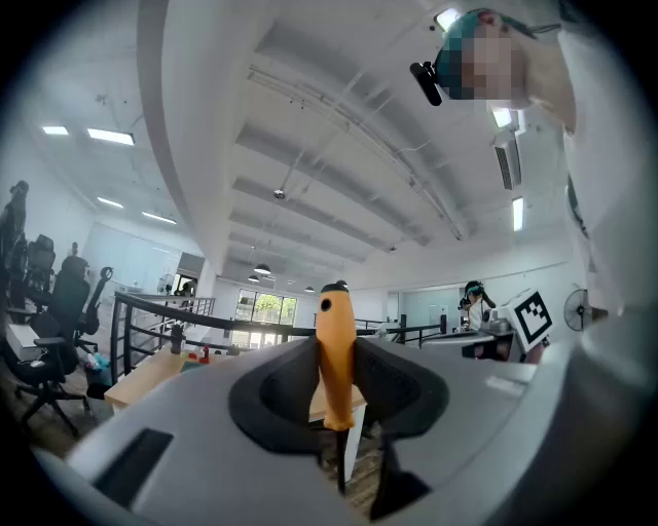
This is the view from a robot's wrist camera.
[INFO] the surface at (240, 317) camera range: 261 inches.
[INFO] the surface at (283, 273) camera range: 294 inches.
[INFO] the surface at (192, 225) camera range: 84 inches.
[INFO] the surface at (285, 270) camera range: 297 inches.
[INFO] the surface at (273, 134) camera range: 83 inches.
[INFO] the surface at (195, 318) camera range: 40 inches.
